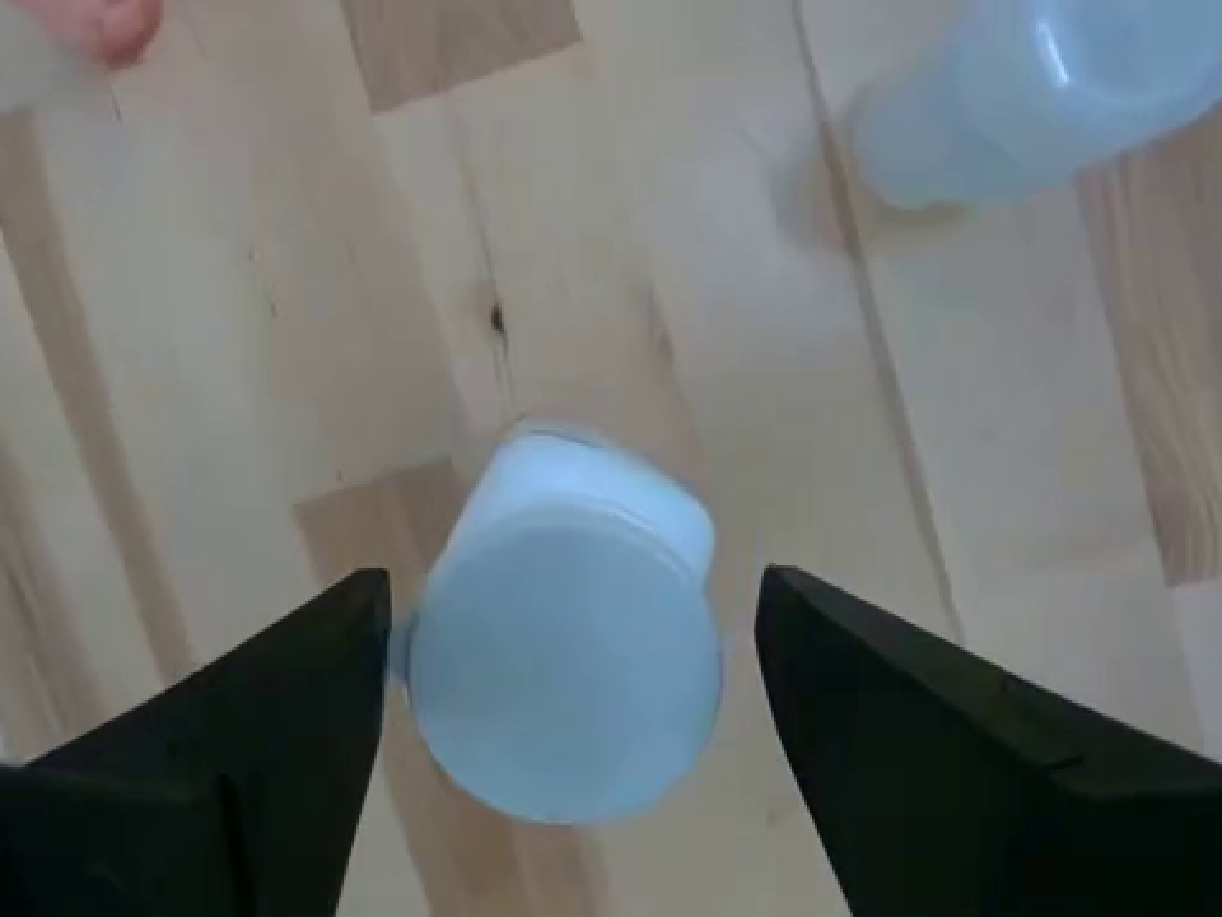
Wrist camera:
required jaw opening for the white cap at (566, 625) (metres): 0.038
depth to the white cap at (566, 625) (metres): 0.099
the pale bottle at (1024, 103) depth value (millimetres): 115
